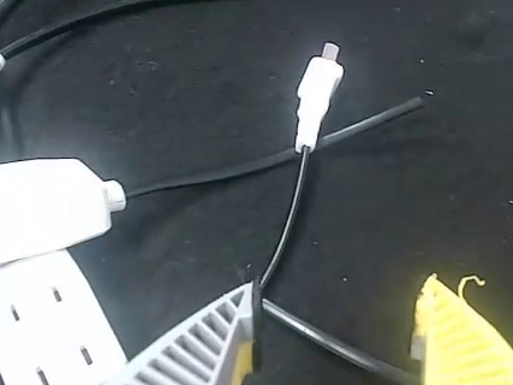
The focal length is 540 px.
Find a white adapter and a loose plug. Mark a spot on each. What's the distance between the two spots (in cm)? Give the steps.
White adapter: at (17, 214), depth ≈ 15.6 cm
Loose plug: at (320, 81), depth ≈ 22.9 cm
Gap in the image plane ≈ 10.4 cm
Depth gap = 22.9 - 15.6 = 7.3 cm
Total distance = sqrt(gap in the image plane^2 + depth gap^2) = sqrt(10.4^2 + 7.3^2) = 12.7 cm
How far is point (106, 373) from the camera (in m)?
0.151
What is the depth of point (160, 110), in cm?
22.6
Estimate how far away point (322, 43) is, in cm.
26.4
